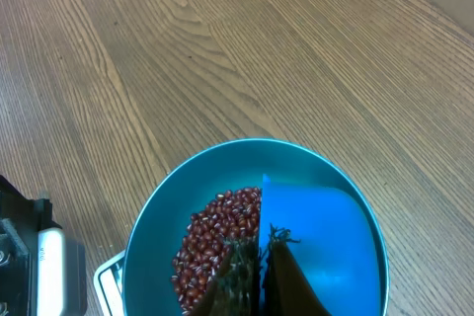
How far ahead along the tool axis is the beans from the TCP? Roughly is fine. Something like 123 mm.
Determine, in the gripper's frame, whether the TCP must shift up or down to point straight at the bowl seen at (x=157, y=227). You'd move down.
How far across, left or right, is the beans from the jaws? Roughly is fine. Something like 44 mm left.
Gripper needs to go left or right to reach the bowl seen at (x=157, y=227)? Left!
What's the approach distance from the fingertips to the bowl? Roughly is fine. That'd be 113 mm.
